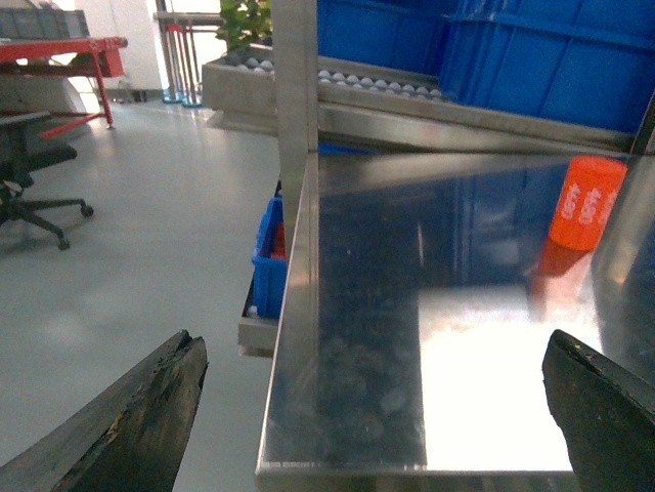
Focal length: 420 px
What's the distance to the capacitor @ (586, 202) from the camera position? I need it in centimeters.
39.0 cm

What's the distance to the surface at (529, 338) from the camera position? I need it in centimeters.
29.8 cm

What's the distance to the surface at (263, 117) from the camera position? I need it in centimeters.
70.6 cm

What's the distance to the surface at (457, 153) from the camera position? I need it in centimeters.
72.1 cm

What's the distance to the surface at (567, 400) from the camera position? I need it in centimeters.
8.9 cm

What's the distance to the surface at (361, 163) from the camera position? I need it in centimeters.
64.4 cm

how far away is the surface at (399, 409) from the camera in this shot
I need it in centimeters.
24.1 cm

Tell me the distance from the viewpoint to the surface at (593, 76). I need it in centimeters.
72.4 cm

